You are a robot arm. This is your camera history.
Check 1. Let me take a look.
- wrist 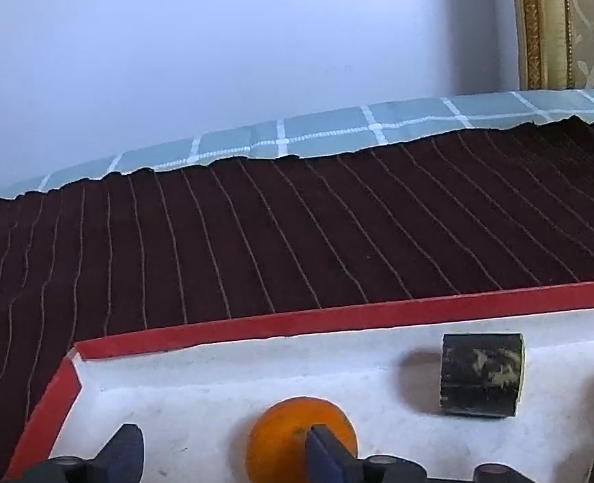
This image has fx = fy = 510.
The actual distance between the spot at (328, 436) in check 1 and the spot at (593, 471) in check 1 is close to 10.8 cm.
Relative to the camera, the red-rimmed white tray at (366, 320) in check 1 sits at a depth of 22.3 cm.
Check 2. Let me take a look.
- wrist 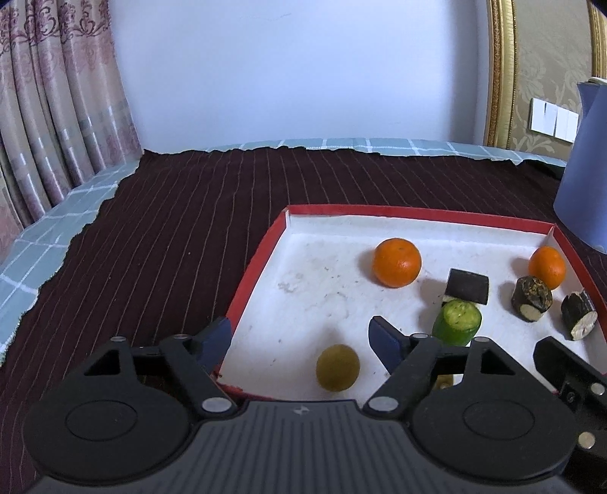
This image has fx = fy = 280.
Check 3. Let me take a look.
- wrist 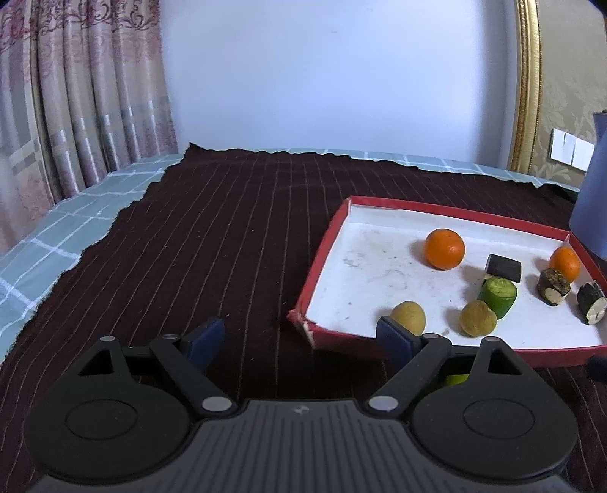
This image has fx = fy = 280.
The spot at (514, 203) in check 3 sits 38.5 cm from the camera.
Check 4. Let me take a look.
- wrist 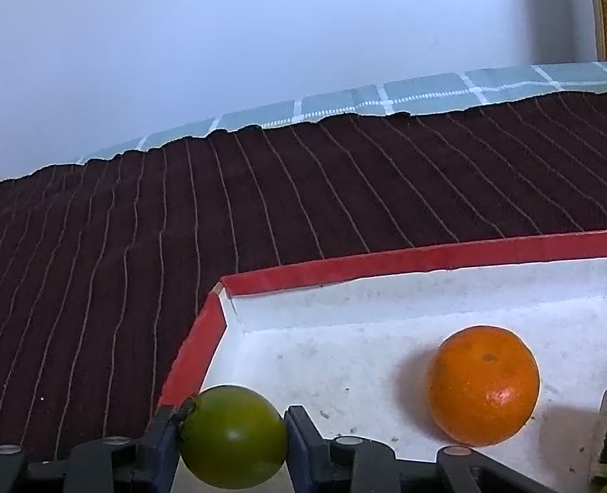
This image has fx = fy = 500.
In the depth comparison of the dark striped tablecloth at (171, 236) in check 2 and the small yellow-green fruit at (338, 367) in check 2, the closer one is the small yellow-green fruit.
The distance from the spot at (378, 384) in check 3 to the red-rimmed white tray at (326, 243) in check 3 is 13.0 cm.
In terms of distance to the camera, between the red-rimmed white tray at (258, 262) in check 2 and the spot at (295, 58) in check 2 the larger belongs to the spot at (295, 58) in check 2.
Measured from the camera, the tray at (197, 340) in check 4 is 19.7 cm away.
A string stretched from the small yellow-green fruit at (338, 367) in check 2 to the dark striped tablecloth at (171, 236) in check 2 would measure 26.7 cm.
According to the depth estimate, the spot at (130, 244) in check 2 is 32.7 cm from the camera.
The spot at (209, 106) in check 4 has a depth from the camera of 81.3 cm.
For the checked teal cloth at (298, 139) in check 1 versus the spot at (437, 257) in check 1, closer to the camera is the spot at (437, 257) in check 1.
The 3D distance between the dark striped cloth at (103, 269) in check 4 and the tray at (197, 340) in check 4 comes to 15.6 cm.
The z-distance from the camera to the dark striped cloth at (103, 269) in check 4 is 31.9 cm.
